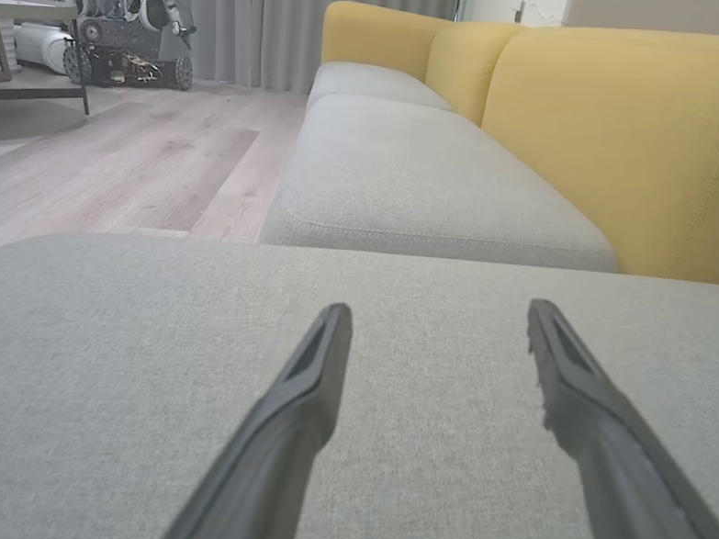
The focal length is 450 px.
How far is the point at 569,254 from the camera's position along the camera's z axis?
64.8 centimetres

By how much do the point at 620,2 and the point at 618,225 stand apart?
40.04 inches

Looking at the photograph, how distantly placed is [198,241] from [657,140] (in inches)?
26.89

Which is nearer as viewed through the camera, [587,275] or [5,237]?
[587,275]

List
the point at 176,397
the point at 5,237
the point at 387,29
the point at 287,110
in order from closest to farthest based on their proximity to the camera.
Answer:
the point at 176,397
the point at 5,237
the point at 387,29
the point at 287,110

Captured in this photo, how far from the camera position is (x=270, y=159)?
1972 millimetres

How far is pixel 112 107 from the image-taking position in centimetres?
240.4

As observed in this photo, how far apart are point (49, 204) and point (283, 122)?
148.5 cm

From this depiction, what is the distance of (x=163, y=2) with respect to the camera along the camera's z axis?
2920 millimetres

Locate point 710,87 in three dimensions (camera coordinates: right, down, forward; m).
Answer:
(0.504, -0.266, 0.571)

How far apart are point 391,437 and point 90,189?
59.38 inches

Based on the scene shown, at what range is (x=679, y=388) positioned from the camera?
0.29 meters

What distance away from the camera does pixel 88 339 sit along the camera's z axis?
1.042 ft

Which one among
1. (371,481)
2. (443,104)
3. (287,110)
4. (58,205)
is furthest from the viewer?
(287,110)

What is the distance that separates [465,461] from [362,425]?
0.201 ft

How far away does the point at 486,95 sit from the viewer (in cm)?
160.9

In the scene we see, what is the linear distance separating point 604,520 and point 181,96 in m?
3.17

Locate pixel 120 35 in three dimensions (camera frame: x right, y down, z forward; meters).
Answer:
(-1.386, -1.376, 2.861)

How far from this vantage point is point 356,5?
104.06 inches

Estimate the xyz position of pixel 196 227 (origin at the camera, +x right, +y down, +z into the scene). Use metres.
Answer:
(-0.442, -0.117, 1.335)

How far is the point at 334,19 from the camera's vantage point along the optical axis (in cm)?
263.9

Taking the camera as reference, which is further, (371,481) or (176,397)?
(176,397)

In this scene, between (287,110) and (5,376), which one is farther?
(287,110)
